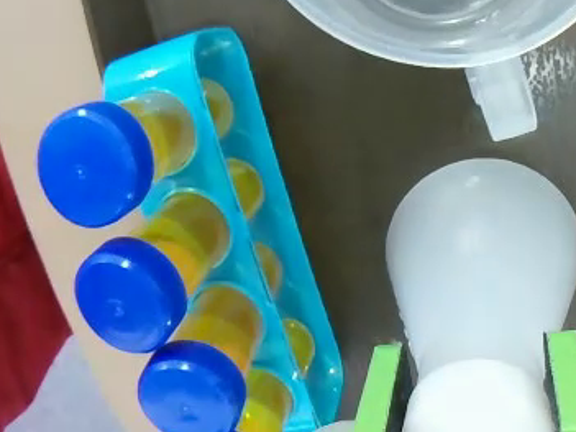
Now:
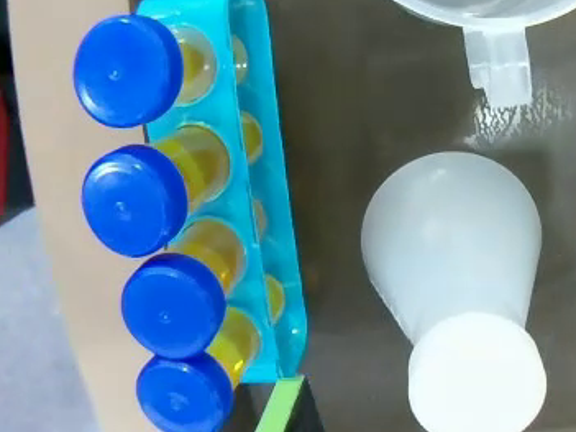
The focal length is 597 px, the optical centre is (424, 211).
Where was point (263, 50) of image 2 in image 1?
[246, 88]
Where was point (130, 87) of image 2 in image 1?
[99, 185]
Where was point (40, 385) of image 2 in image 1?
[98, 417]
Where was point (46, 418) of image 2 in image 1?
out of view
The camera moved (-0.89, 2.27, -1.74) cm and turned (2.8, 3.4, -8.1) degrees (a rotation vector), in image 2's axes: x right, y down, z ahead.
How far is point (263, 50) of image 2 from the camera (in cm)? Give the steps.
Match in image 1: (246, 88)
Lens distortion: too large to triangulate
Estimated depth: about 24.7 cm
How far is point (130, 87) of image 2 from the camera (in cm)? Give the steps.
Match in image 1: (99, 185)
Lens distortion: too large to triangulate
Estimated depth: about 15.6 cm
